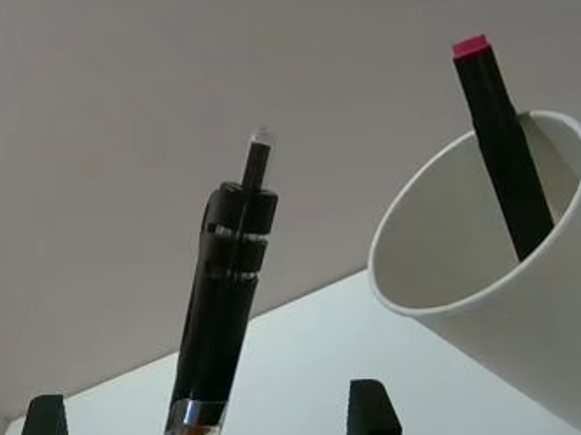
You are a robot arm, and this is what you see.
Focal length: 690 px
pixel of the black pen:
(216, 311)
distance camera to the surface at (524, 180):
10.0 inches
